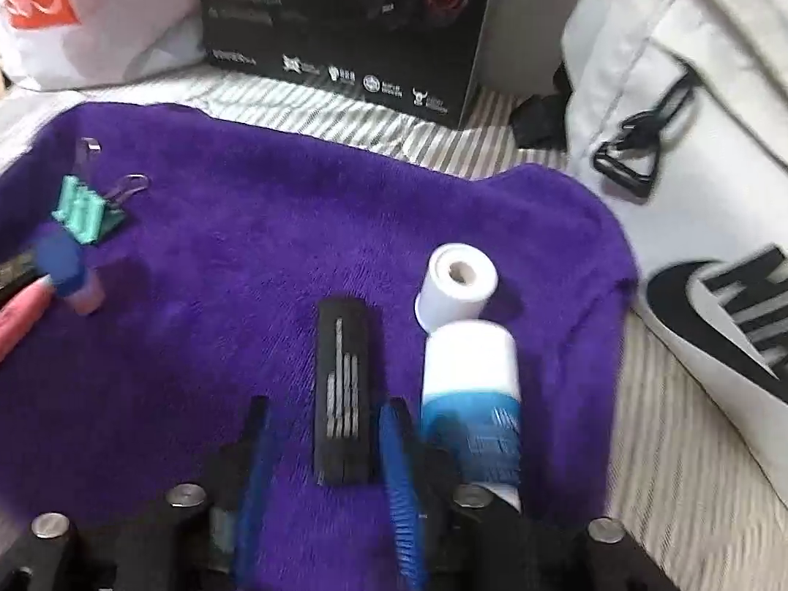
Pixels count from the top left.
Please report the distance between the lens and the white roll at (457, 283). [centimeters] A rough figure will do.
about 17 cm

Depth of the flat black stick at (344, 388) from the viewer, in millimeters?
about 168 mm

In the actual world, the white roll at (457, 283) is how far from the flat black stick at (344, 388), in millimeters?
about 61 mm

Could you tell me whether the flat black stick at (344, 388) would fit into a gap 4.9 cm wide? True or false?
true

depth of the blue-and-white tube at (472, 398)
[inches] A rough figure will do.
about 6 in

